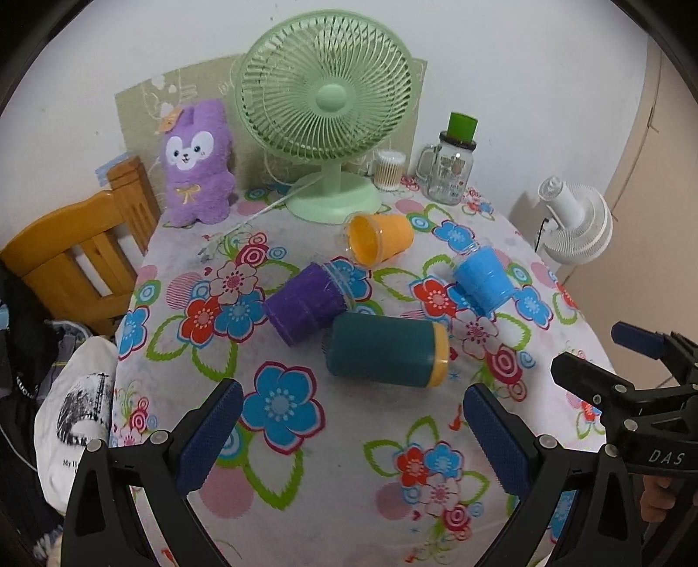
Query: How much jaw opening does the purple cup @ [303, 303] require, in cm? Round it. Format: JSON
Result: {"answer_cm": 7}
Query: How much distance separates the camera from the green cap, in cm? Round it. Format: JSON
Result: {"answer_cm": 37}
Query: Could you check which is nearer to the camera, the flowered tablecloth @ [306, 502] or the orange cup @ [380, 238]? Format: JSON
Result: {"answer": "flowered tablecloth"}
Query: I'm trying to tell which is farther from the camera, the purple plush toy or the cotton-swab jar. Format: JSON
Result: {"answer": "cotton-swab jar"}
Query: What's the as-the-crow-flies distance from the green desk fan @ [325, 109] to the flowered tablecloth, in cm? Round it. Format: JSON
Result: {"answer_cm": 39}
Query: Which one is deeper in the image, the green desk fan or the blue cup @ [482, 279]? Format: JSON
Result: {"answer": "blue cup"}
